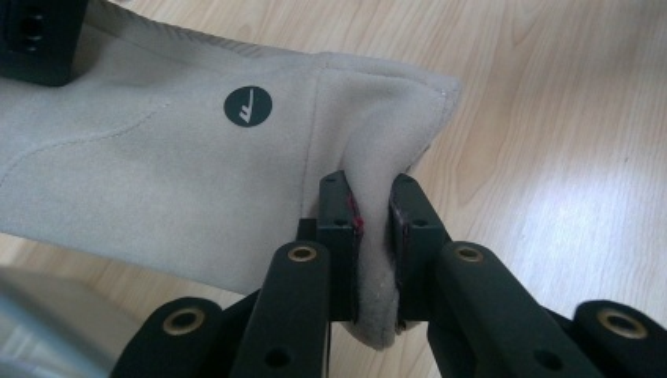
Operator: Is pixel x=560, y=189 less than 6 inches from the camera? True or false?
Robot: false
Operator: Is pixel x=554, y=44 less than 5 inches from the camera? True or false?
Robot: false
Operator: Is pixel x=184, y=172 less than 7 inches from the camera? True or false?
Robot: true
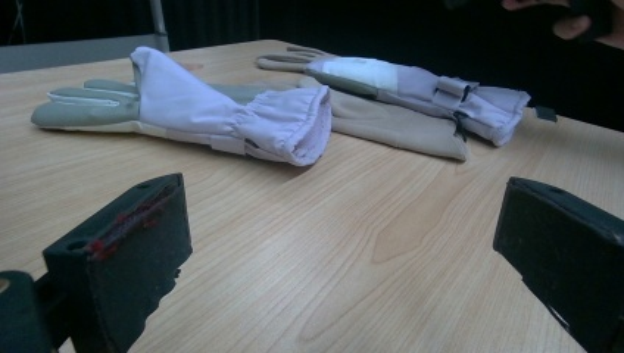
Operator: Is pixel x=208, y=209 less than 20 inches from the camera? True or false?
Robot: true
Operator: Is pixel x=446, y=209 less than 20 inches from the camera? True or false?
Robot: true
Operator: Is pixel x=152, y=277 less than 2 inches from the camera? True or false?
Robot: false
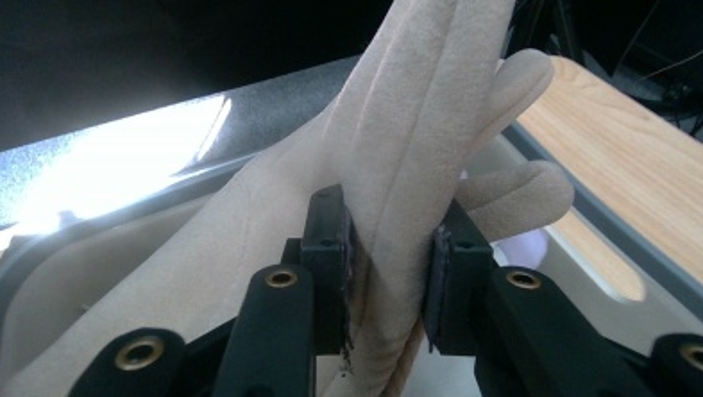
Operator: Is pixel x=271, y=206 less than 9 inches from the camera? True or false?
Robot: true
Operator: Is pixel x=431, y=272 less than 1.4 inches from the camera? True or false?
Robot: false
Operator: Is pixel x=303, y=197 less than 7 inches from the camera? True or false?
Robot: true
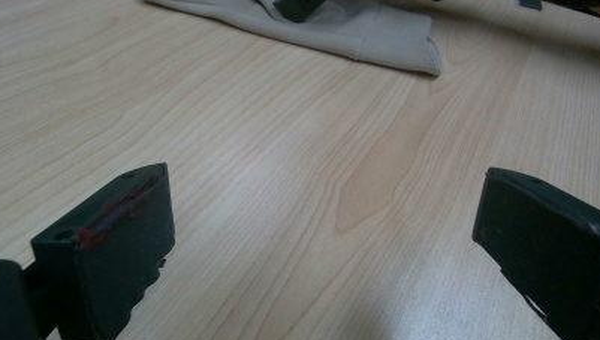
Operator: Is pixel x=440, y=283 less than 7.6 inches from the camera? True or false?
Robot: true
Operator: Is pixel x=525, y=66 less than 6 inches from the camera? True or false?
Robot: false
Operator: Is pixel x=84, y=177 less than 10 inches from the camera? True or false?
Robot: true
